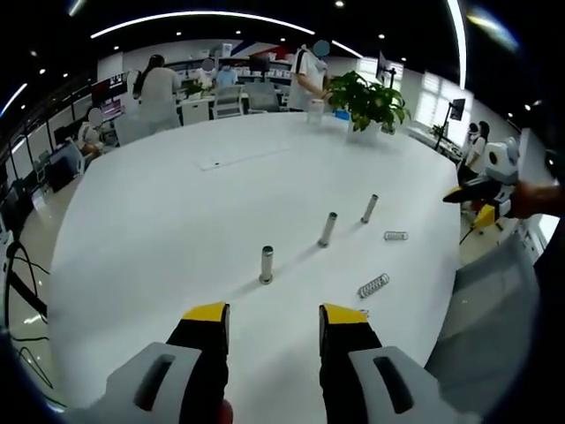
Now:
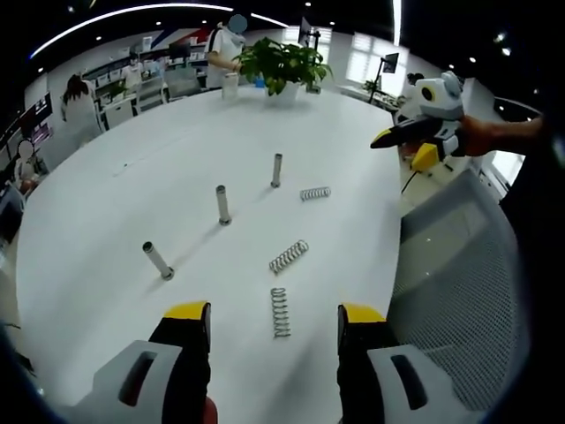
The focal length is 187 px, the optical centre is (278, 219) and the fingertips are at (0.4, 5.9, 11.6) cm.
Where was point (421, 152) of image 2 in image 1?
[483, 212]
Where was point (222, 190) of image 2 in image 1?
[334, 217]
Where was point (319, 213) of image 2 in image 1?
[397, 253]
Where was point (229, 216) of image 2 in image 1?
[328, 240]
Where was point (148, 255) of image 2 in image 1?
[265, 259]
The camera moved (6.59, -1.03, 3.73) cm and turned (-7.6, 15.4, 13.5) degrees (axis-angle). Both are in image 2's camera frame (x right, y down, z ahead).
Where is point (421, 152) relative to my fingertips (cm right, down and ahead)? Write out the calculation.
In image 1: (483, 212)
Lens distortion: too large to triangulate
Depth by eye ≈ 17.7 cm
Right of the camera ≈ 18.6 cm
Down from the camera ≈ -8.7 cm
Offset = (right, down, depth) − fingertips = (18.6, -8.7, 17.7) − (0.4, 5.9, 11.6) = (18.2, -14.6, 6.1) cm
Between the fingers? no
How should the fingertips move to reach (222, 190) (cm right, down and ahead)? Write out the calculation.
In image 1: (334, 217)
Lens distortion: too large to triangulate
Depth by eye ≈ 20.3 cm
Right of the camera ≈ -6.2 cm
Down from the camera ≈ -3.3 cm
Offset = (right, down, depth) − fingertips = (-6.2, -3.3, 20.3) − (0.4, 5.9, 11.6) = (-6.6, -9.2, 8.7) cm
Between the fingers? no
